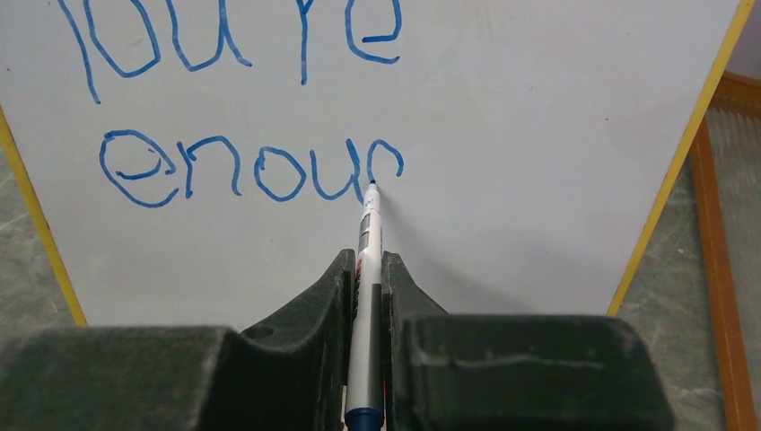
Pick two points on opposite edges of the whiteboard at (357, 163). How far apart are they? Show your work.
True size ≈ 33.4 cm
Edges: (24, 163), (669, 163)
Size in pixels = 669 − 24 = 645 px
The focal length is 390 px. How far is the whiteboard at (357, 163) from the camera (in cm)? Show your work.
Distance = focal length × true size ÷ size in pixels = 390 × 33.4 ÷ 645 = 20.2 cm
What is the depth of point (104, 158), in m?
0.195
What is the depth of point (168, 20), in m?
0.168
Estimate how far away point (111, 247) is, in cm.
21.8
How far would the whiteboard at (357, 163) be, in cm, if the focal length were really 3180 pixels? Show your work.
Distance = focal length × true size ÷ size in pixels = 3180 × 33.4 ÷ 645 = 164.7 cm
